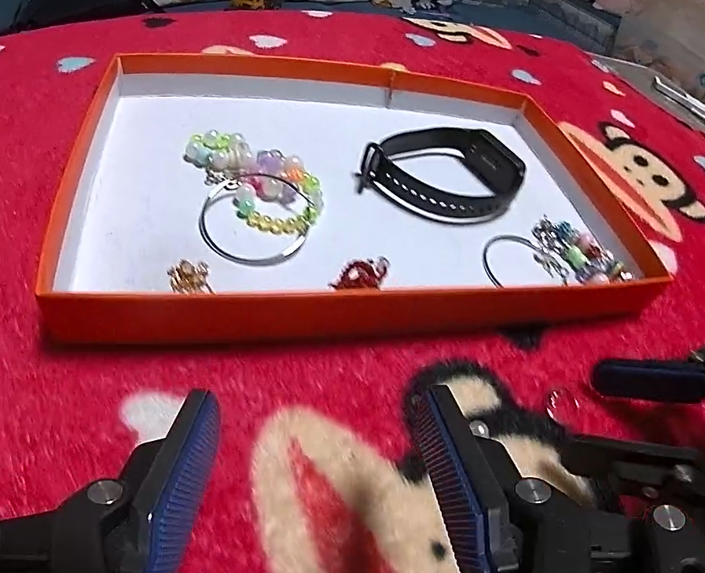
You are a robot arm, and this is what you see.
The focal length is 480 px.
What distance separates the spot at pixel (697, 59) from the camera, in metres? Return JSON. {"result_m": 1.460}
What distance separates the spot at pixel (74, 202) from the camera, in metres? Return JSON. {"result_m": 0.180}
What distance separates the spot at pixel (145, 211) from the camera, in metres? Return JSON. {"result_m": 0.207}
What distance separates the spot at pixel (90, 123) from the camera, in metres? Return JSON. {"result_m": 0.203}
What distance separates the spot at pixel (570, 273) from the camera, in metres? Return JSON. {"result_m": 0.249}
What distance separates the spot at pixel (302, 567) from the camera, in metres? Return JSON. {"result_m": 0.129}
